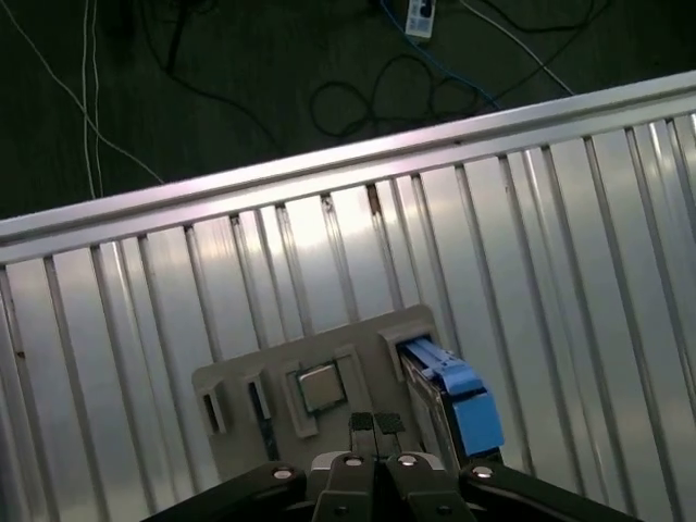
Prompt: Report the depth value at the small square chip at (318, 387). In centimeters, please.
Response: ~34.9 cm

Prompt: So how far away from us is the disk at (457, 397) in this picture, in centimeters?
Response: ~21.3 cm

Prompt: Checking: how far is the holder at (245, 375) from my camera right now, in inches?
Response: ~13.9 in

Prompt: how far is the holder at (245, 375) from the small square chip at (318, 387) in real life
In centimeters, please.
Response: ~6.1 cm

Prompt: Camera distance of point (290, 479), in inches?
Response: ~4.2 in

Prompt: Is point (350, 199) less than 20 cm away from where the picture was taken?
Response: nope

